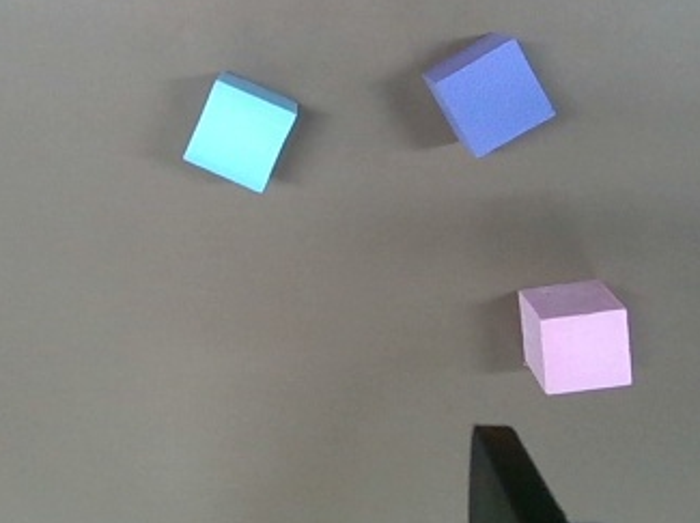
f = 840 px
Q1. In the camera image, which one lacks the other on its left side: the light blue block @ (242, 128) or the pink cube @ (574, 321)?
A1. the light blue block

Q2. Imagine showing someone this image flipped left-to-right; which object would they see farther left, the pink cube @ (574, 321) or the light blue block @ (242, 128)?
A2. the pink cube

Q3. Compared with the purple block @ (487, 89), does the pink cube @ (574, 321) have more room between it and the photo's top edge?
A3. yes

